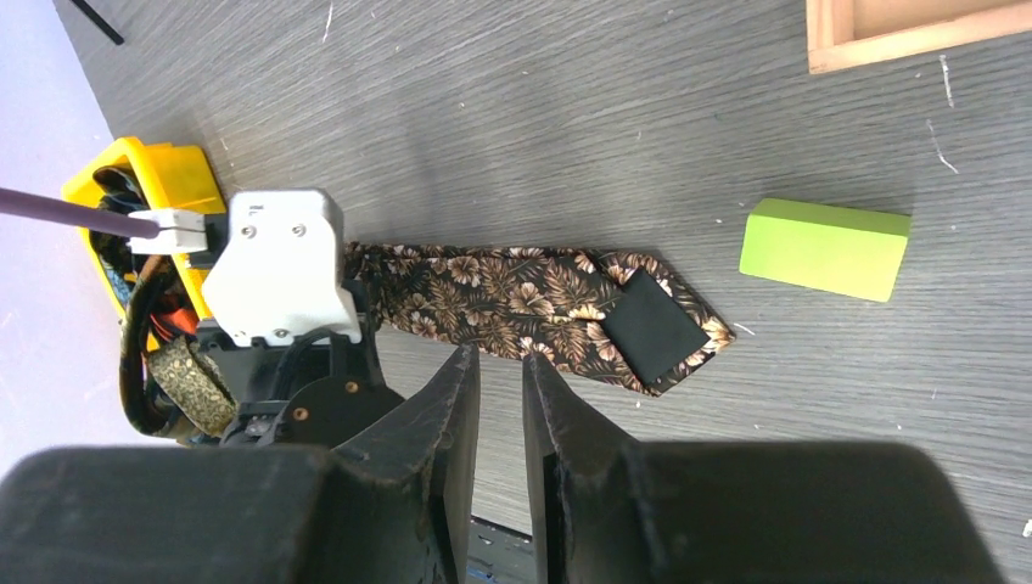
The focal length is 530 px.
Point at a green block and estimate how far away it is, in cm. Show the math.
Pixel: (825, 250)
Opposite edges: (818, 290), (831, 206)
Apparent size = sqrt((831 - 818)^2 + (290 - 206)^2) = 85 px
Physical size: about 3.2 cm
Distance from the camera = focal length * physical size / apparent size = 530 * 3.2 / 85 = 20.0 cm
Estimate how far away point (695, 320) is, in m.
0.243
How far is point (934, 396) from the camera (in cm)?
20.0
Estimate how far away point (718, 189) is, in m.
0.220
